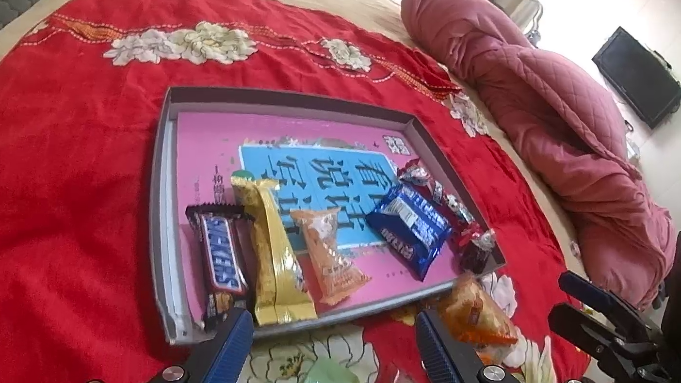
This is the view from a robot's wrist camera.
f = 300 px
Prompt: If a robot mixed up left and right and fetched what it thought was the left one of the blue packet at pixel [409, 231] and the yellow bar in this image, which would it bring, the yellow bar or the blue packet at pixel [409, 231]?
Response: the blue packet

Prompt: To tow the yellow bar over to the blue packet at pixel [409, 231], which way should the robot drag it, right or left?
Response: right

